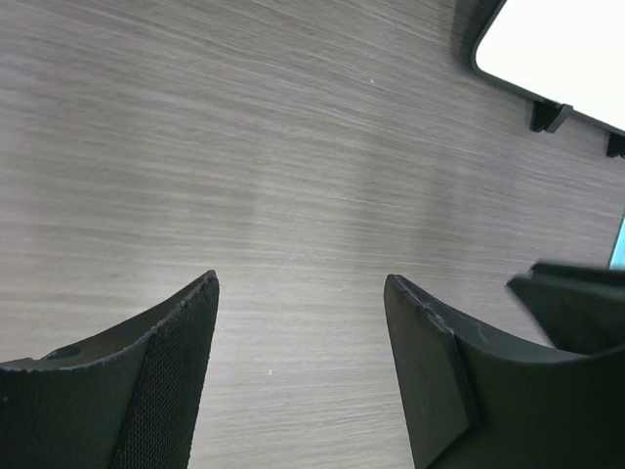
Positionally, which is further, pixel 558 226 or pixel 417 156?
pixel 558 226

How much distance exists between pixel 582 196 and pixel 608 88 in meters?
0.13

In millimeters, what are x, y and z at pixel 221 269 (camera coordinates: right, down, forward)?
(-72, 25, 298)

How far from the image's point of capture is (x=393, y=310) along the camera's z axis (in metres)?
0.14

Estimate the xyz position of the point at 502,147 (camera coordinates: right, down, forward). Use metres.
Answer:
(0.200, -0.095, 0.402)

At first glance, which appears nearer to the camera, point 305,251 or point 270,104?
point 270,104

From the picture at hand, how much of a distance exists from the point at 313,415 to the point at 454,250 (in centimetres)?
21.1

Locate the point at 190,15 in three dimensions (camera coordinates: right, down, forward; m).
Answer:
(-0.087, -0.157, 0.270)

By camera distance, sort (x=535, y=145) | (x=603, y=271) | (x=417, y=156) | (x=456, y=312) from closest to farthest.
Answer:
(x=456, y=312) → (x=603, y=271) → (x=417, y=156) → (x=535, y=145)

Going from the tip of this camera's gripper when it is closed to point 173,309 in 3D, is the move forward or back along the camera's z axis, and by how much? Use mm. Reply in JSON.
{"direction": "back", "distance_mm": 40}

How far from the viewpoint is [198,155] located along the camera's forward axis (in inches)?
11.13

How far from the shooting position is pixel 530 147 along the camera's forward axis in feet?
1.37

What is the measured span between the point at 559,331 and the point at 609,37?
288 millimetres

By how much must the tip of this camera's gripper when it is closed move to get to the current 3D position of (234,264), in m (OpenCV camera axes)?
(-0.059, 0.004, 0.153)

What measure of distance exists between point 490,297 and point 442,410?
1.211ft

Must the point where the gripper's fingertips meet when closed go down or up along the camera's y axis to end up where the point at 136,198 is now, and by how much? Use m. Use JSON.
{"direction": "up", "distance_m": 0.045}

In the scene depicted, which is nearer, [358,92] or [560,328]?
[560,328]

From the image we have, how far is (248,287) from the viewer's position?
309 mm

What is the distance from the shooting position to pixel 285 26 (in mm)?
298

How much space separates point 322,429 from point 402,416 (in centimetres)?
9.0

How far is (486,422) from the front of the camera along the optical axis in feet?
0.23

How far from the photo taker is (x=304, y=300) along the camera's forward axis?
0.33m

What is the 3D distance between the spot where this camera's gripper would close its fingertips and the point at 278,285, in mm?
173

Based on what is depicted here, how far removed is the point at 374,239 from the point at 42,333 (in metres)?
0.26

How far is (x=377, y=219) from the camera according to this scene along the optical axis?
0.35 m

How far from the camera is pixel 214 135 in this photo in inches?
11.24

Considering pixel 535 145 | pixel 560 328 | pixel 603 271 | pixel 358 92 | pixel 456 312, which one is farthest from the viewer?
pixel 535 145
